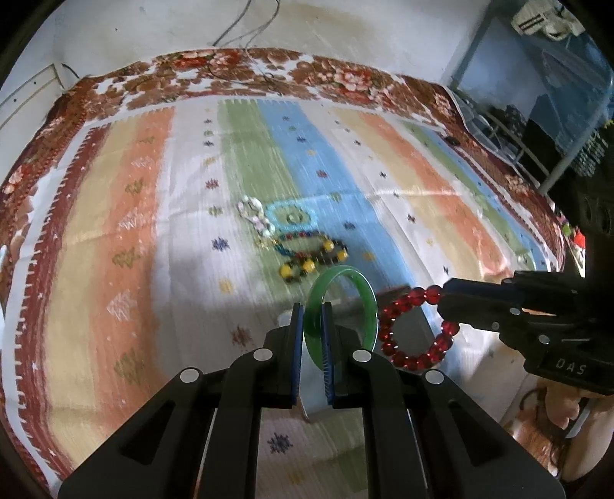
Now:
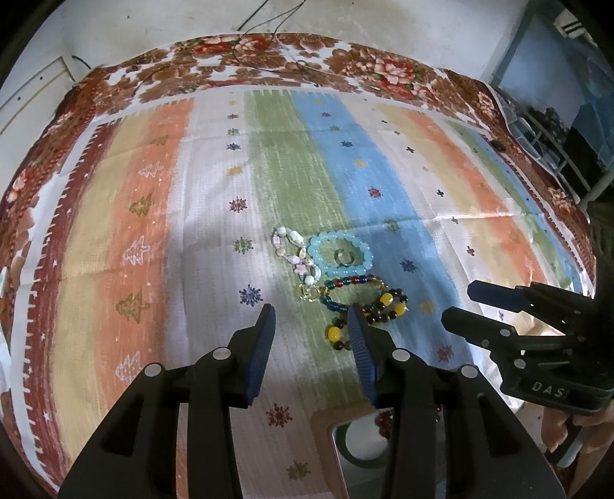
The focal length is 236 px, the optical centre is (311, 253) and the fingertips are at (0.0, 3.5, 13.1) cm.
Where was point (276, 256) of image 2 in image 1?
[240, 218]
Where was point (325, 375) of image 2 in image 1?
[279, 302]
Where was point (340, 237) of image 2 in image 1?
[291, 204]
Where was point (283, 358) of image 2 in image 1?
[245, 290]
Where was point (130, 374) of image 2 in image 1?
[120, 306]
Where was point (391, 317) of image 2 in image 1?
[334, 261]
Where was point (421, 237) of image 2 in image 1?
[361, 205]
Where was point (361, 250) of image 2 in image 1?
[308, 213]
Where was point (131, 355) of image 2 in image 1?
[122, 292]
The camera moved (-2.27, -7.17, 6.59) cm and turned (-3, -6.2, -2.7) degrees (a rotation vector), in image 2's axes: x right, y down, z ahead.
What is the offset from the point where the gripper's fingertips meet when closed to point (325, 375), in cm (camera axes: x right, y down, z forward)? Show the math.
Match in image 1: (279, 302)
Lens distortion: too large to triangulate
Estimated depth ≈ 19.9 cm
Right of the camera ≈ 1.3 cm
Down from the camera ≈ 11.3 cm
From the fingertips = (right, down, depth) − fingertips = (1.3, 11.3, 19.9) − (0.0, 3.5, 13.1) = (1.3, 7.8, 6.8) cm
Between the fingers? no
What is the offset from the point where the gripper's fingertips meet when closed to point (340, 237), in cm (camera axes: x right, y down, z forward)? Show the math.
Match in image 1: (291, 204)
Lens distortion: small
Without the rotation = (291, 204) rotated by (3, 6.2, 2.7) degrees = (319, 191)
Disparity in y = 191 − 237 = -46 px
Pixels from centre = 191 − 253 = -62 px
Depth = (focal length × move down − pixels from centre × move ahead) ÷ disparity = (236 × (-7.17) − (-62) × 6.59) ÷ (-46) = (-1692.12 − (-408.58)) ÷ (-46) = -1283.54 ÷ (-46) = 27.9 cm
Right of the camera = (x − centre x) × depth ÷ focal length = (340 − 311) × 27.9 ÷ 236 = 3.4 cm
Down from the camera = (y − centre y) × depth ÷ focal length = (237 − 253) × 27.9 ÷ 236 = -1.9 cm
From the fingertips = (right, down, depth) − fingertips = (3.4, -1.9, 27.9) − (0.0, 3.5, 13.1) = (3.4, -5.4, 14.8) cm
Between the fingers? no
